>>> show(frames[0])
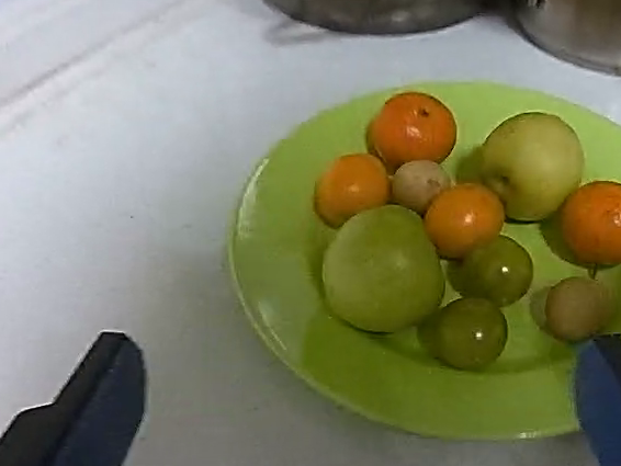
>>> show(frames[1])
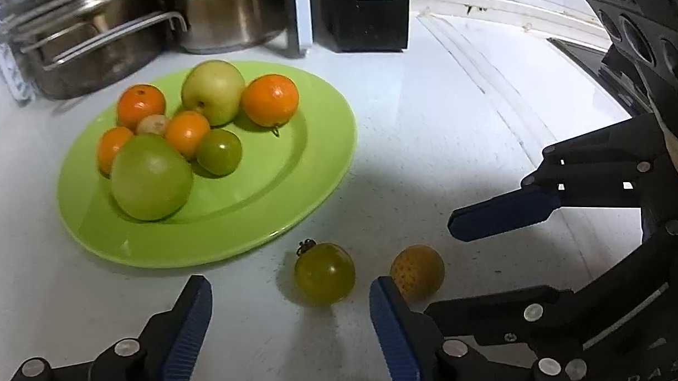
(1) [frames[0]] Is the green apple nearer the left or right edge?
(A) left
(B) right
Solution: (B) right
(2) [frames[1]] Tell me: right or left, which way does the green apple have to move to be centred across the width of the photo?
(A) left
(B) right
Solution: (B) right
